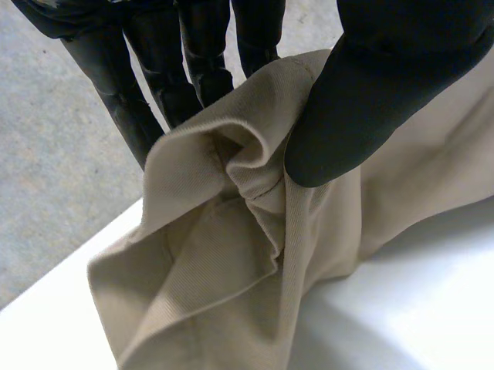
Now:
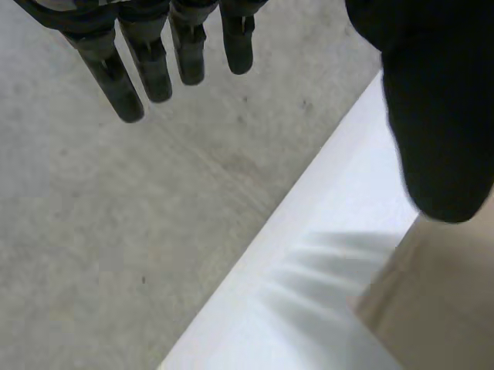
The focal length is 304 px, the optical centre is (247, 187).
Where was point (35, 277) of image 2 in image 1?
[7, 149]
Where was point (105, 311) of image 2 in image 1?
[62, 187]
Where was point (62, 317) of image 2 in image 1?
[27, 183]
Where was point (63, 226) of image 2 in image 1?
[36, 114]
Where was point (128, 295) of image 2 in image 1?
[82, 179]
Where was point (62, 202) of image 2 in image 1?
[38, 94]
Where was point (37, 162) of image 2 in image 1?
[19, 53]
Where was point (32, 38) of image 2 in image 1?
out of view
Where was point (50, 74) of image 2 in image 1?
out of view
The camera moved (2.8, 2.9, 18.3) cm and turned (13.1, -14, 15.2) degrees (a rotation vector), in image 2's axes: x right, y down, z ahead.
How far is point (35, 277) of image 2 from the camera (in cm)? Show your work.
Match in image 1: (7, 149)
Lens distortion: small
With the camera's turn undone = (7, 149) rotated by (-13.1, 14, -15.2) degrees = (113, 266)
Parallax in x = 113 - 35 = 78 px
Pixels from centre = 113 - 247 = -134 px
Depth = (focal length × move right - pixels from centre × move ahead) / parallax = (304 × 2.8 - (-134) × 18.3) / 78 = (851.2 - (-2452.2)) / 78 = 3303.4 / 78 = 42.4 cm
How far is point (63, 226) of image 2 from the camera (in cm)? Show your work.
Match in image 1: (36, 114)
Lens distortion: small
With the camera's turn undone = (36, 114) rotated by (-13.1, 14, -15.2) degrees = (131, 230)
Parallax in x = 131 - 63 = 68 px
Pixels from centre = 131 - 247 = -116 px
Depth = (focal length × move right - pixels from centre × move ahead) / parallax = (304 × 2.8 - (-116) × 18.3) / 68 = (851.2 - (-2122.8)) / 68 = 2974 / 68 = 43.7 cm
